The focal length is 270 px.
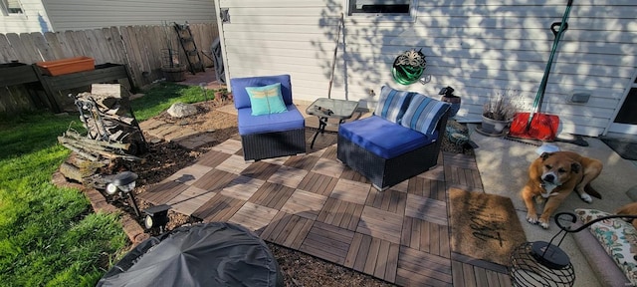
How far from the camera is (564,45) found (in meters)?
4.48

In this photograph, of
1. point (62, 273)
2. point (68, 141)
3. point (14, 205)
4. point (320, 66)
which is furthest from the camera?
point (320, 66)

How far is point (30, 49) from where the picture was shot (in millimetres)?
6055

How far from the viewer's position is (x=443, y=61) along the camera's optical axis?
529 centimetres

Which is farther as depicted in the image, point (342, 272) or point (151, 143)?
point (151, 143)

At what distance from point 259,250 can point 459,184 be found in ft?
10.1

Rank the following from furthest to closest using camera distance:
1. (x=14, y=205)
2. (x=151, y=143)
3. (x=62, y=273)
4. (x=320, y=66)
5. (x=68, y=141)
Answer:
(x=320, y=66), (x=151, y=143), (x=68, y=141), (x=14, y=205), (x=62, y=273)

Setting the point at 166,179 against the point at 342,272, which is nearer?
the point at 342,272

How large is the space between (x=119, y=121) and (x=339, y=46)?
4.34 m

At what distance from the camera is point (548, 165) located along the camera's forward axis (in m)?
2.84

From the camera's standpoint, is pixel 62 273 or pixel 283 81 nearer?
pixel 62 273

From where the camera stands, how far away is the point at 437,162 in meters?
4.16

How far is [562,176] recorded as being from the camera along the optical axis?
2742 mm

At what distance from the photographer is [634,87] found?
4.60 m

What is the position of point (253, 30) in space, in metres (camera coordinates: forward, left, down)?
(6.56, 1.60, -2.77)

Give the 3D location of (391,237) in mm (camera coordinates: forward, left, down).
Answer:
(2795, -763, 981)

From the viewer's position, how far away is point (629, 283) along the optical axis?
2.08 meters

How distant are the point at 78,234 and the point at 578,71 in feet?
24.7

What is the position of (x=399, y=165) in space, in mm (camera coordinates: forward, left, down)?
(3457, -1047, 289)

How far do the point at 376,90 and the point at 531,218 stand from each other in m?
3.86

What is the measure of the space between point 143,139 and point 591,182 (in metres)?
6.53

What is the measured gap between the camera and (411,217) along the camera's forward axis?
3061 millimetres

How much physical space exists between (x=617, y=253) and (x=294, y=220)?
289 centimetres
